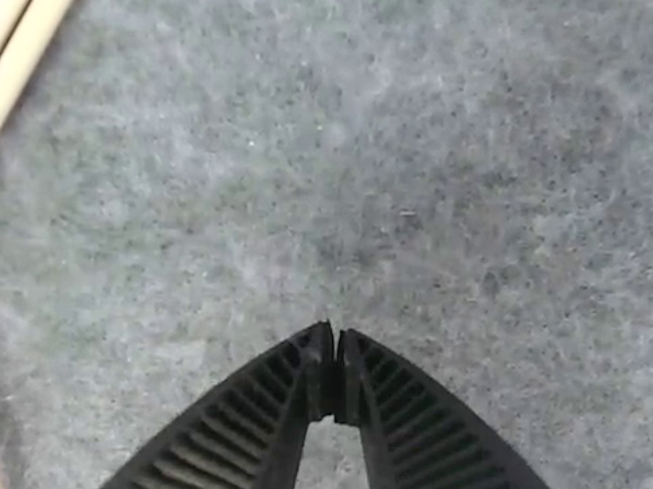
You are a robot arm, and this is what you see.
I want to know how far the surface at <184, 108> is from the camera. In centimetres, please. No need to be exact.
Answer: 13 centimetres
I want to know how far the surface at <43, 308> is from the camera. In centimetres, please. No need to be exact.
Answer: 14 centimetres
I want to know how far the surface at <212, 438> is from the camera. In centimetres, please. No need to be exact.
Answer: 9 centimetres
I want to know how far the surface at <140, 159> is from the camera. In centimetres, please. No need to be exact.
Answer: 14 centimetres
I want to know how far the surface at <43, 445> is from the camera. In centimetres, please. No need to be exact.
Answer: 14 centimetres
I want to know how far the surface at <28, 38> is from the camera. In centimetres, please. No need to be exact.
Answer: 13 centimetres
